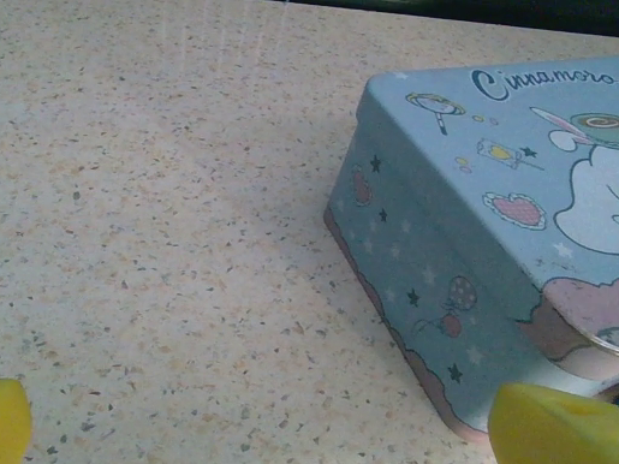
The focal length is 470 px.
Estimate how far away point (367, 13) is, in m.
0.416
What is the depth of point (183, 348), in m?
0.180
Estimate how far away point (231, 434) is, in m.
0.161
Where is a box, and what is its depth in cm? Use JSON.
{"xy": [492, 224], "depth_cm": 13.7}
